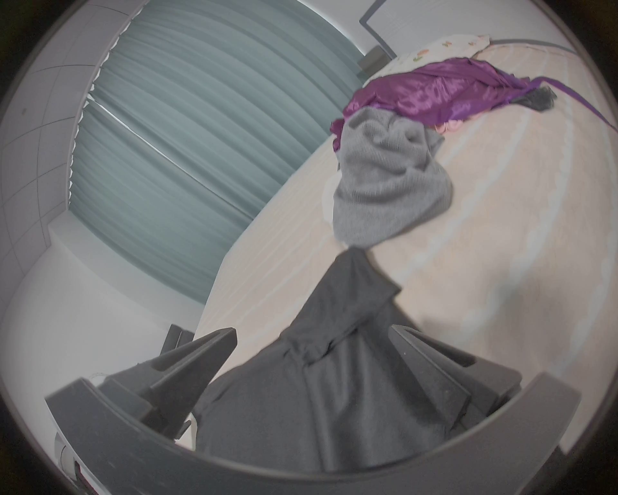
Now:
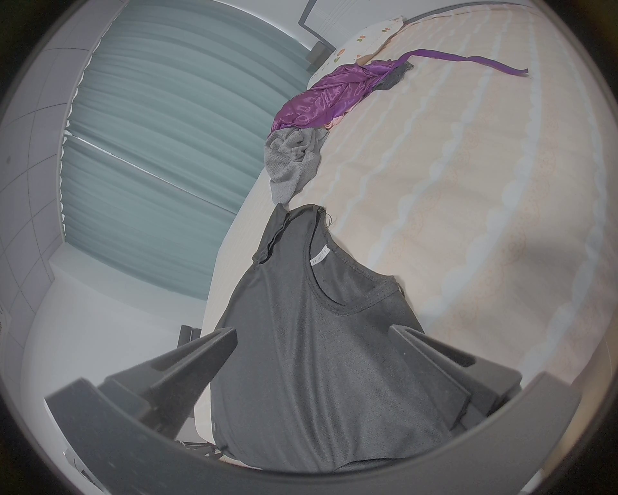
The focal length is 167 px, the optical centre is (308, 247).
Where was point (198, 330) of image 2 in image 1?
[189, 332]
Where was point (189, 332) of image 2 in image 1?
[178, 332]
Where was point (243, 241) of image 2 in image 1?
[260, 271]
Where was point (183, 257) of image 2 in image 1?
[187, 253]
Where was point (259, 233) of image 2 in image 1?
[292, 276]
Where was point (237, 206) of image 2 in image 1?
[256, 210]
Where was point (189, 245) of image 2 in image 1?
[195, 242]
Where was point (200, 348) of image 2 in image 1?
on the gripper
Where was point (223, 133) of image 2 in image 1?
[255, 126]
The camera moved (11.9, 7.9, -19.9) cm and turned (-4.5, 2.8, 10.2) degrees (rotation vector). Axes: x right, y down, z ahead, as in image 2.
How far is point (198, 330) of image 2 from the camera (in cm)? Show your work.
Match in image 1: (189, 332)
Lens distortion: too large to triangulate
Estimated depth ≈ 191.3 cm
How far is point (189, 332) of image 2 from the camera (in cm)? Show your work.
Match in image 1: (178, 332)
Lens distortion: too large to triangulate
Estimated depth ≈ 182.0 cm
